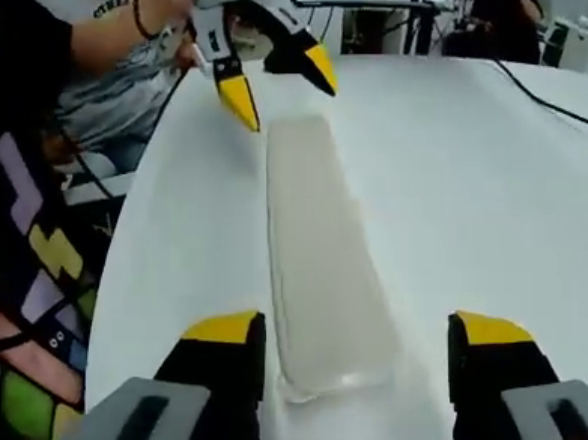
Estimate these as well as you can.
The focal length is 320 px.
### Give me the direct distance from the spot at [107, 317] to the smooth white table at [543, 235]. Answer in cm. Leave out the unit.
32.4

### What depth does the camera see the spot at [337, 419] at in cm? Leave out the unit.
13.3

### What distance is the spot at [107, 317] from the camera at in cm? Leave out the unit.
17.6

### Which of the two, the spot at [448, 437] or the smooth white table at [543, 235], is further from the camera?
smooth white table at [543, 235]

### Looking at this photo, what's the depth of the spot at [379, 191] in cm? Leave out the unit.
24.7

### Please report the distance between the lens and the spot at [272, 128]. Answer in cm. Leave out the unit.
30.6

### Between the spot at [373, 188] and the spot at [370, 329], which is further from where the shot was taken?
spot at [373, 188]

